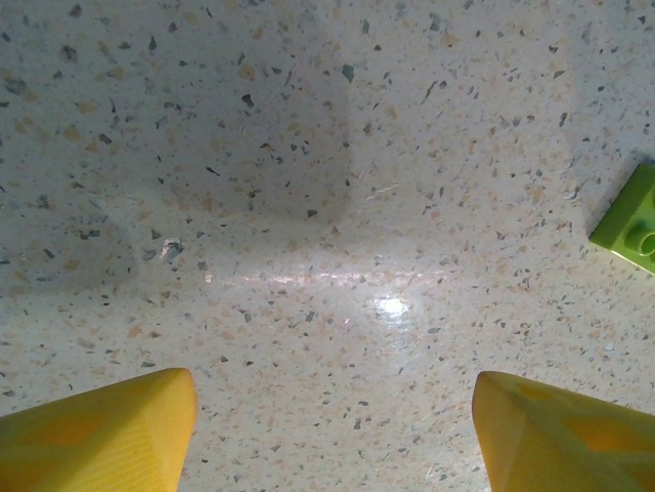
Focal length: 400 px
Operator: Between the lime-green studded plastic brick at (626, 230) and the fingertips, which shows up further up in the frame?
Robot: The lime-green studded plastic brick at (626, 230) is further up in the frame.
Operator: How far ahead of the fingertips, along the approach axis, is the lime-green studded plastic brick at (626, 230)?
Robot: 2.4 inches from the fingertips.
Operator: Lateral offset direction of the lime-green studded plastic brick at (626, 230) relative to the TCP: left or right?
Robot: Hmm, right.
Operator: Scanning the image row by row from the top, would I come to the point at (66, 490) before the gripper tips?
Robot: No.
